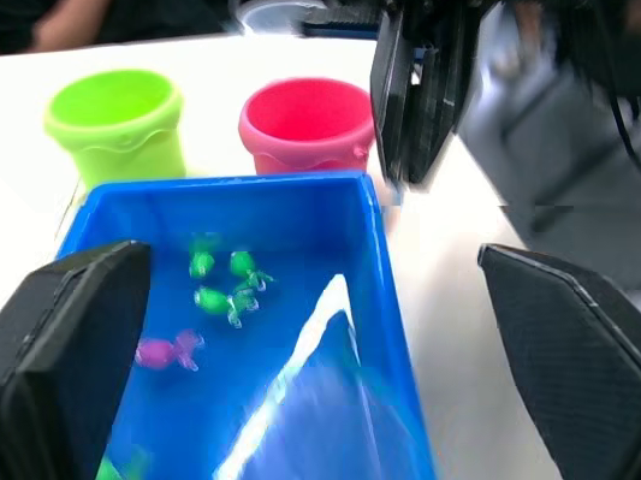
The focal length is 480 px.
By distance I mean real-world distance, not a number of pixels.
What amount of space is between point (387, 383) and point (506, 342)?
0.414ft

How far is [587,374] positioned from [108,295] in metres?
0.07

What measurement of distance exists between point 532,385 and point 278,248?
26.3 cm

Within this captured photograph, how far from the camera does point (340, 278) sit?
32.7 centimetres

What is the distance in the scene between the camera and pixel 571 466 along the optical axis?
0.235 feet

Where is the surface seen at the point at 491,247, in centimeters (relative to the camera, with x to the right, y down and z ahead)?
(3.6, 0.2, 10.2)

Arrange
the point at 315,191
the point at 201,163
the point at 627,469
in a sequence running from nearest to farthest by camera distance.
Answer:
the point at 627,469
the point at 315,191
the point at 201,163

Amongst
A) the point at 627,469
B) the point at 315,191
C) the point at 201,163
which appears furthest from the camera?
the point at 201,163

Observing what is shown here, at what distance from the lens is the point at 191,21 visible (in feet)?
2.96

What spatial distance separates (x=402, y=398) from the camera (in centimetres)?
19.5

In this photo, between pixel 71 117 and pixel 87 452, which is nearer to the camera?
pixel 87 452

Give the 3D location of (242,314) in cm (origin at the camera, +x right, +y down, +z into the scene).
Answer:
(-5.1, 4.8, 30.4)

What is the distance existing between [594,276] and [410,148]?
0.13 meters

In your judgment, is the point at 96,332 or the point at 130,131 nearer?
the point at 96,332

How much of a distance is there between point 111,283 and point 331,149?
0.25 meters

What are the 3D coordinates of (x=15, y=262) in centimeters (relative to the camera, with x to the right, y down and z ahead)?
(-24.0, 1.8, 35.9)

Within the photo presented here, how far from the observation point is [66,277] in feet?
0.23

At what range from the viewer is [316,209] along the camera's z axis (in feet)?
1.01

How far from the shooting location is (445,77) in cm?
18.3

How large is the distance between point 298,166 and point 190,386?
15.4 cm

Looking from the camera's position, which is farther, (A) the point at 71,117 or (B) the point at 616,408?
(A) the point at 71,117

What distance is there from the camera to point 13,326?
0.06 meters

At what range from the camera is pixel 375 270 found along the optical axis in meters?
0.24
